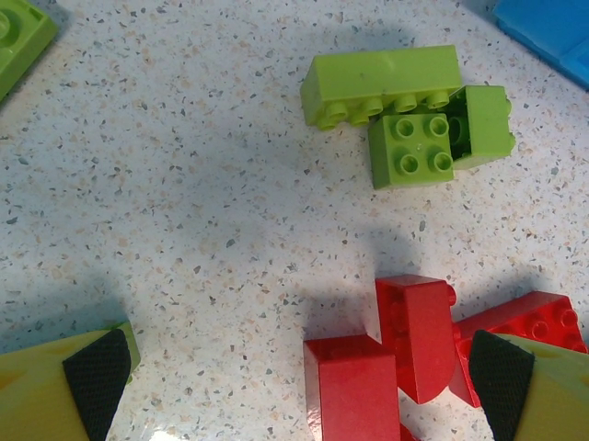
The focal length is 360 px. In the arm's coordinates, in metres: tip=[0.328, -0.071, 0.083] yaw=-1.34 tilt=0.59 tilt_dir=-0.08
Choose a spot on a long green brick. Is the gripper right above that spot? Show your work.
Long green brick: pixel (348, 87)
Going straight down, the gripper lands at: (268, 307)
Error right in the image: about 0.027 m
Error up in the image: about 0.092 m
Image right, in the arm's axes = (cos(yaw), sin(yaw)) = (cos(-1.34), sin(-1.34)) = (0.229, -0.973)
Image up, in the arm's axes = (-sin(yaw), cos(yaw)) = (0.973, 0.229)
Move = error right * image right + error up * image up = 0.027 * (0.229, -0.973) + 0.092 * (0.973, 0.229) = (0.096, -0.005) m
Goal = tip + move = (0.328, -0.071) + (0.096, -0.005) = (0.424, -0.076) m
Distance to move = sqrt(0.096^2 + (-0.005)^2) = 0.096 m
Lined up (within 0.02 m)? 0.096 >= 0.02, so no
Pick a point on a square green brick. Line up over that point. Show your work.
Square green brick: pixel (409, 144)
Going straight down, the gripper lands at: (268, 307)
Error right in the image: about 0.060 m
Error up in the image: about 0.074 m
Image right, in the arm's axes = (cos(yaw), sin(yaw)) = (cos(-1.34), sin(-1.34)) = (0.229, -0.973)
Image up, in the arm's axes = (-sin(yaw), cos(yaw)) = (0.973, 0.229)
Move = error right * image right + error up * image up = 0.060 * (0.229, -0.973) + 0.074 * (0.973, 0.229) = (0.086, -0.041) m
Goal = tip + move = (0.328, -0.071) + (0.086, -0.041) = (0.414, -0.112) m
Distance to move = sqrt(0.086^2 + (-0.041)^2) = 0.095 m
Lined up already (within 0.02 m)? 0.095 >= 0.02, so no
